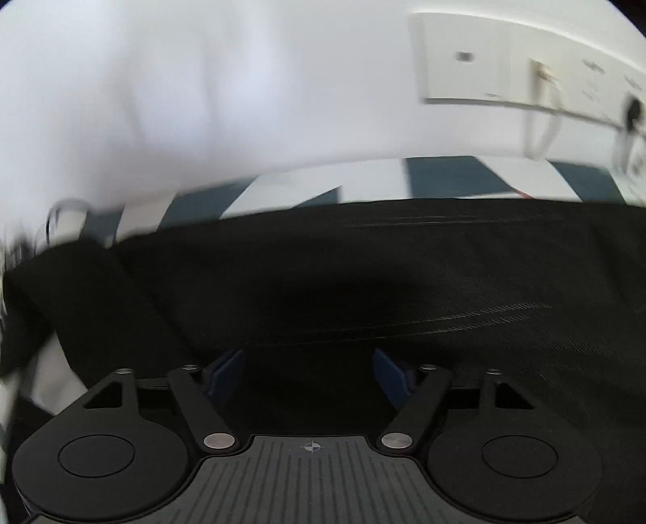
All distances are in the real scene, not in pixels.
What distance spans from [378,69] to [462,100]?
0.322 feet

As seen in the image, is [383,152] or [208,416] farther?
[383,152]

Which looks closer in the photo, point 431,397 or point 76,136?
point 431,397

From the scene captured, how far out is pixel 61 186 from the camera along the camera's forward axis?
13.27 inches

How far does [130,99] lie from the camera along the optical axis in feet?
0.85

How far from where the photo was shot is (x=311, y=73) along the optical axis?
25.4 centimetres

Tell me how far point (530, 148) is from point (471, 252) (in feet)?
0.79

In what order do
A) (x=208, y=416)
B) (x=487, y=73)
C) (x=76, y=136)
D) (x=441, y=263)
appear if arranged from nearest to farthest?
(x=208, y=416) → (x=441, y=263) → (x=487, y=73) → (x=76, y=136)

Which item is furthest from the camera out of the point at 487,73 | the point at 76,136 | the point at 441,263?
the point at 76,136

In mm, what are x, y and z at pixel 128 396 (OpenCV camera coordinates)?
(-49, 32, 68)

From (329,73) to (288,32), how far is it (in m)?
0.06

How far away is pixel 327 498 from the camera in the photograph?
0.04 meters

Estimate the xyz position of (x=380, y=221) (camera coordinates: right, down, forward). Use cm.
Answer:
(5.1, -4.2, 21.4)

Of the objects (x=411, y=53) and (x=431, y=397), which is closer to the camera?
(x=431, y=397)

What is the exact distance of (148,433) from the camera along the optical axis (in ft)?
0.18

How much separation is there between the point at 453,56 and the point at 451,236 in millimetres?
203

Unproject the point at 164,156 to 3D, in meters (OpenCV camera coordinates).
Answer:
(-0.180, -0.152, 0.325)

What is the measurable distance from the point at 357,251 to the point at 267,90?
0.20 meters

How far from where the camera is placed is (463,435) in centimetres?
5.4

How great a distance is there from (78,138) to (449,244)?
449 millimetres

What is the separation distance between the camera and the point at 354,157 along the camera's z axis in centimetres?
32.4

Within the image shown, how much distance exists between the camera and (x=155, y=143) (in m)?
0.31

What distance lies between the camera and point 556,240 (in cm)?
17.1
